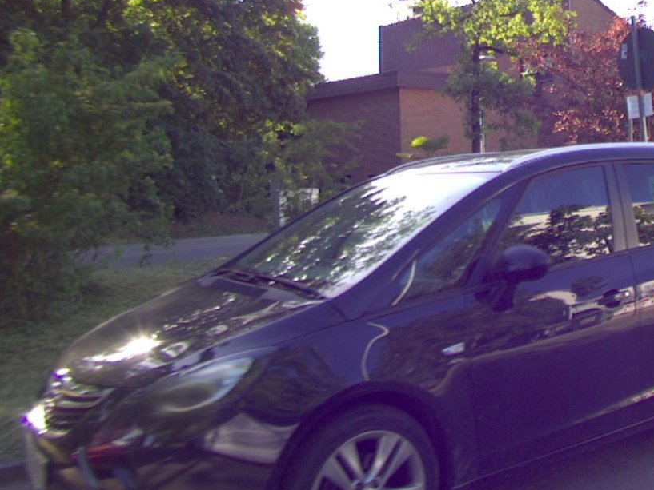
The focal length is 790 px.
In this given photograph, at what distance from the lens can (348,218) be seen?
12.9 feet

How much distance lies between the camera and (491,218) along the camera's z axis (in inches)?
138

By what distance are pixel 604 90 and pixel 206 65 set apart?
33.3ft

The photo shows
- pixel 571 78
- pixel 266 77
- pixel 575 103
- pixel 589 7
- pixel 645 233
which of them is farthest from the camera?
pixel 589 7

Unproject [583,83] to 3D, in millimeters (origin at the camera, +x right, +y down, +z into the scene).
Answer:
(3790, -2271, 11197)

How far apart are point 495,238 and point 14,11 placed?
15821mm

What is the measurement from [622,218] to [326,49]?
54.1 metres

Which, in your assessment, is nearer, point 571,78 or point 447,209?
point 447,209

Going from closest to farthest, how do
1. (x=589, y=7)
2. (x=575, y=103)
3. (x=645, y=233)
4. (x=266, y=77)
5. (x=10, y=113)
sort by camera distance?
(x=645, y=233)
(x=10, y=113)
(x=575, y=103)
(x=266, y=77)
(x=589, y=7)

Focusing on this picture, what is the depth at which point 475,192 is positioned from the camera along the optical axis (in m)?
3.49

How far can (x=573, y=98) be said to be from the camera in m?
9.96

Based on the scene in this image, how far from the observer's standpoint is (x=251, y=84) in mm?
21824

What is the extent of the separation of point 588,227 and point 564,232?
138 millimetres

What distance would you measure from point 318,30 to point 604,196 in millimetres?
43668

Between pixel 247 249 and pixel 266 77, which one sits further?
pixel 266 77

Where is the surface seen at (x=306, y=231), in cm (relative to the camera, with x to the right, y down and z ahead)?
(-9, -7, 420)

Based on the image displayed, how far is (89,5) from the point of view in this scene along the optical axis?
68.8ft

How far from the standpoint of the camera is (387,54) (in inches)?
1558

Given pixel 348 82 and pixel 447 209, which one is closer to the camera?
pixel 447 209

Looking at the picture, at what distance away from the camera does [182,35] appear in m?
19.2

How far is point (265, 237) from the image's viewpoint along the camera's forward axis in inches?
182

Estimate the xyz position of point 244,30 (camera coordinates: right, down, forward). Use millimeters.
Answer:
(-2307, -5915, 23161)

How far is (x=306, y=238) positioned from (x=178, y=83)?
17.5 meters
